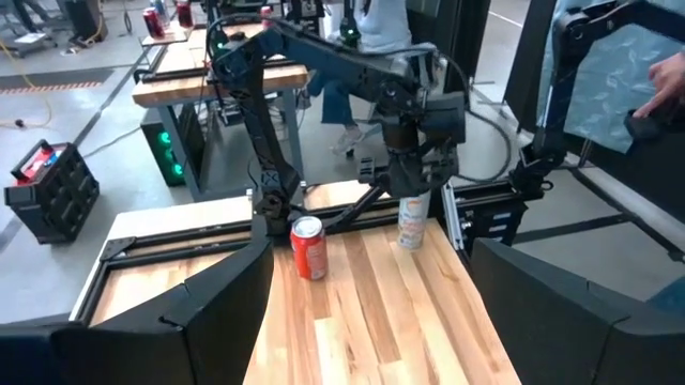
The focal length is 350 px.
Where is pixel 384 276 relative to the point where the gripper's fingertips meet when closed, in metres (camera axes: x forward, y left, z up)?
(0.588, -0.070, -0.144)

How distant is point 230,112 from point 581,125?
2.43 metres

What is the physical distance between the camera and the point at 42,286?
1774mm

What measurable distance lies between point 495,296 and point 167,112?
1.78 m

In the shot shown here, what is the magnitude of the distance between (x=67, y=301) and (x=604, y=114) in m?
3.13

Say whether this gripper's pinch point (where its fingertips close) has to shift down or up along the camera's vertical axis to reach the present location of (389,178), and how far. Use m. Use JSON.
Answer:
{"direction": "up", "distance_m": 0.051}

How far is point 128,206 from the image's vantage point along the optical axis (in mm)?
2221

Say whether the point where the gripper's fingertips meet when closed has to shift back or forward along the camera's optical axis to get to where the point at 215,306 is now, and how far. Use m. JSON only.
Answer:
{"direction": "back", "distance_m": 0.041}

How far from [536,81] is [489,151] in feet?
1.93

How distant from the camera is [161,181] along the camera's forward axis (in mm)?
2428

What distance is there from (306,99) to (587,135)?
6.095ft

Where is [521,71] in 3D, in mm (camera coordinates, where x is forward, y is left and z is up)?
(2689, -1384, 973)

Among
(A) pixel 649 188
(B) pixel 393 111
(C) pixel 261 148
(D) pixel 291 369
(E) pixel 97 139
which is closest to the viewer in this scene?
(B) pixel 393 111

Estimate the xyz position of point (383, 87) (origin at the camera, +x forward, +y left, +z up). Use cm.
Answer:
(50.0, -5.6, 15.6)

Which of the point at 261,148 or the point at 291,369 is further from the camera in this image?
the point at 261,148

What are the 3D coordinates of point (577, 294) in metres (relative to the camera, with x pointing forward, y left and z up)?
(0.068, -0.046, -0.020)

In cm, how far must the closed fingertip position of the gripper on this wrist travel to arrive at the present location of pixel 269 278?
3.4

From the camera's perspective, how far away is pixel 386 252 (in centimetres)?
74.6

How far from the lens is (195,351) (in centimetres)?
6.2

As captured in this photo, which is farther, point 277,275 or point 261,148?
point 277,275

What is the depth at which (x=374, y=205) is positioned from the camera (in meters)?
0.84

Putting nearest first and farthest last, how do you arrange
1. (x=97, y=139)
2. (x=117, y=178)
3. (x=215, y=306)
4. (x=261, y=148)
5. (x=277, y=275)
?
(x=215, y=306), (x=261, y=148), (x=277, y=275), (x=117, y=178), (x=97, y=139)

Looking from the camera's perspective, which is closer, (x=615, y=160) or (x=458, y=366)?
(x=458, y=366)

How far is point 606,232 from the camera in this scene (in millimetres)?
1940

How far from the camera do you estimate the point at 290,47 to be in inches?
20.07

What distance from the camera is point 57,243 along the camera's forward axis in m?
2.00

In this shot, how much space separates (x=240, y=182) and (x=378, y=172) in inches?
60.77
